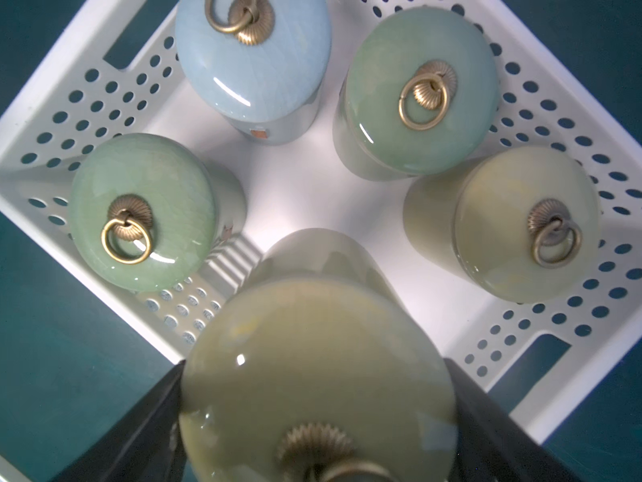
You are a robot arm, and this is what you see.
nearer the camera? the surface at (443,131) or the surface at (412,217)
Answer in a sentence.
The nearer to the camera, of the surface at (443,131) and the surface at (412,217), is the surface at (443,131).
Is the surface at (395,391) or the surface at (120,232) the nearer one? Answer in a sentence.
Comparing the surface at (395,391) with the surface at (120,232), the nearer to the camera is the surface at (395,391).
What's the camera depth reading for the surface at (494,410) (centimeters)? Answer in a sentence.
From the lens, the surface at (494,410) is about 7.4 centimetres away.
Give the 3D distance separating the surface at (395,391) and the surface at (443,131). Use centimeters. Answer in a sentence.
The distance from the surface at (395,391) to the surface at (443,131) is 11.8 centimetres.
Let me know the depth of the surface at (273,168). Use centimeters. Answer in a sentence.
Looking through the camera, the surface at (273,168) is about 22.0 centimetres away.
